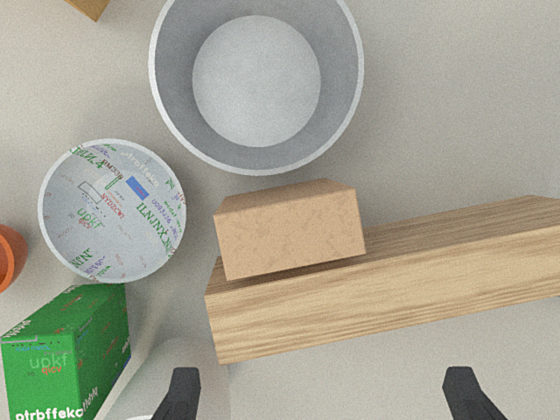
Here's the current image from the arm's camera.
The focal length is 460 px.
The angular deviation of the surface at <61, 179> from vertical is 27°.
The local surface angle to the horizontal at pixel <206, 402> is 88°.
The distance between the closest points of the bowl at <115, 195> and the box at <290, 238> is 2.4 centimetres.
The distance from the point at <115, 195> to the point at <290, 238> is 14.9 centimetres.
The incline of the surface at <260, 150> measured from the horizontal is 71°.
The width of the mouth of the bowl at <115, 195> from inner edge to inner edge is 8.6 centimetres.
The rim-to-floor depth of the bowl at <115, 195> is 2.6 centimetres.
